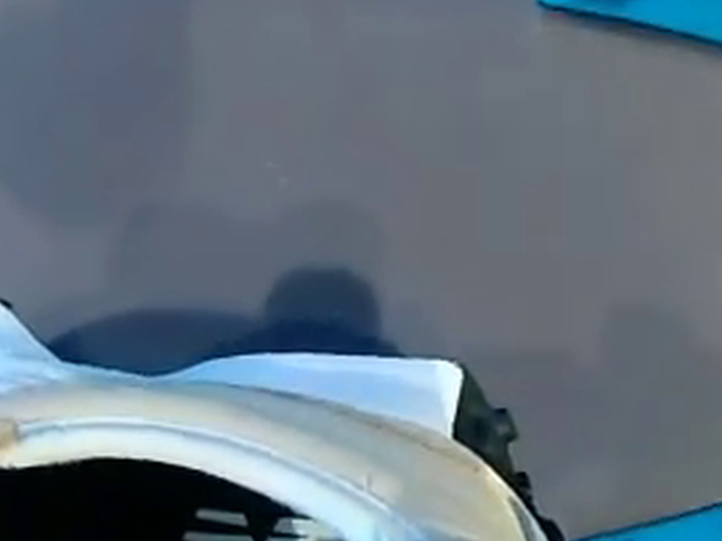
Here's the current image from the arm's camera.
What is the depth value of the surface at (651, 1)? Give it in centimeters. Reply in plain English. The depth of the surface at (651, 1) is 32.1 centimeters.
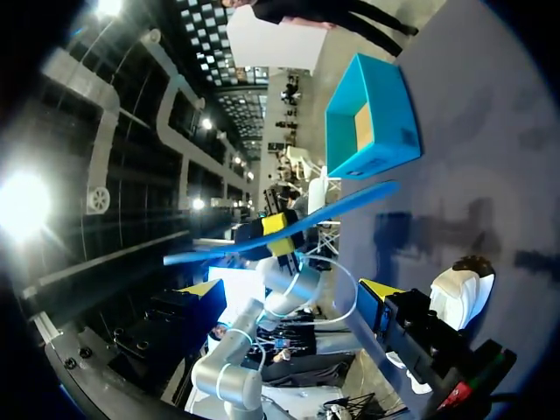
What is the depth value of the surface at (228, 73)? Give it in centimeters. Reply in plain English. The depth of the surface at (228, 73) is 499.5 centimeters.
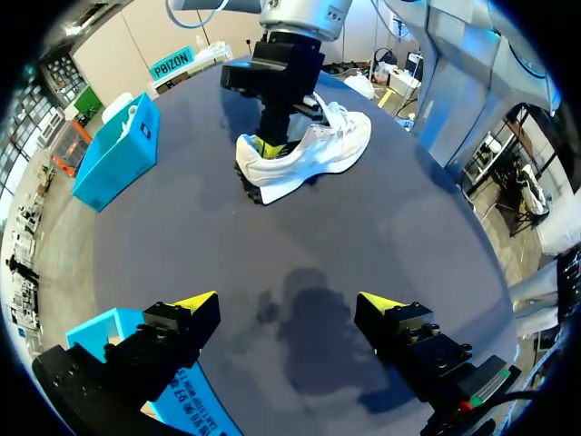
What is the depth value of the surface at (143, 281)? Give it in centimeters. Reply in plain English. The depth of the surface at (143, 281) is 30.6 centimeters.
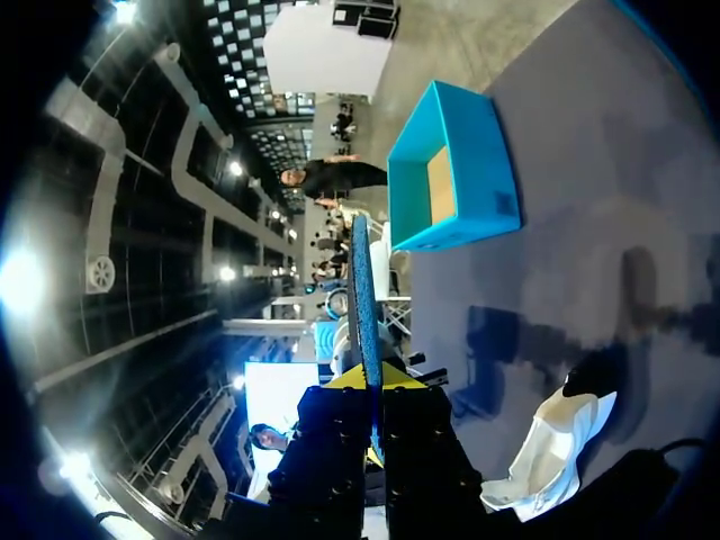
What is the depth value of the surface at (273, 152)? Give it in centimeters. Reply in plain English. The depth of the surface at (273, 152) is 652.9 centimeters.
